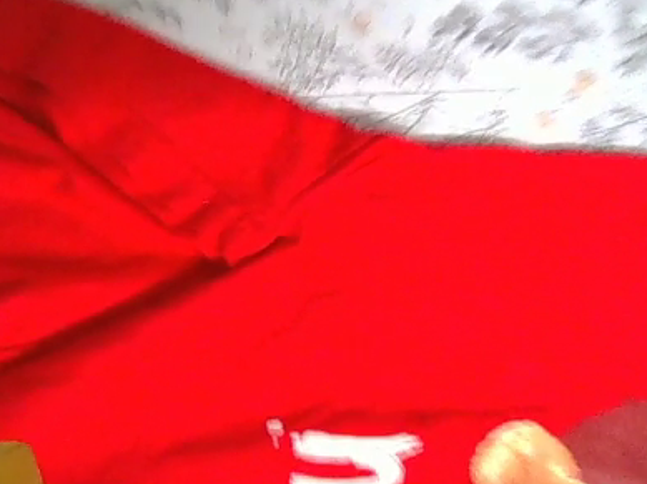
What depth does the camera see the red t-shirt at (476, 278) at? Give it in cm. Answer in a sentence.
The distance from the camera to the red t-shirt at (476, 278) is 29.5 cm.
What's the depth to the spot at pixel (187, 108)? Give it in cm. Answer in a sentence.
The spot at pixel (187, 108) appears at a camera distance of 26.7 cm.
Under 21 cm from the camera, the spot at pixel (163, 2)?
No
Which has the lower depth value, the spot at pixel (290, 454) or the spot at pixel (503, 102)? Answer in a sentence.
Weighing the spot at pixel (290, 454) against the spot at pixel (503, 102) for camera distance, the nearer is the spot at pixel (290, 454).
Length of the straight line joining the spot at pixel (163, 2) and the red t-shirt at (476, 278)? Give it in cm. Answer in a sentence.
The distance separating the spot at pixel (163, 2) and the red t-shirt at (476, 278) is roughly 18.7 cm.
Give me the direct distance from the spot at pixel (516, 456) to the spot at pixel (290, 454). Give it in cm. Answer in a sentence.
The direct distance between the spot at pixel (516, 456) and the spot at pixel (290, 454) works out to 10.3 cm.
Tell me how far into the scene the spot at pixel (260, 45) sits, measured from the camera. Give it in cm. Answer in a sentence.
The distance between the lens and the spot at pixel (260, 45) is 29.4 cm.
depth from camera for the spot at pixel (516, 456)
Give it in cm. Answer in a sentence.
In camera coordinates, the spot at pixel (516, 456) has a depth of 28.2 cm.
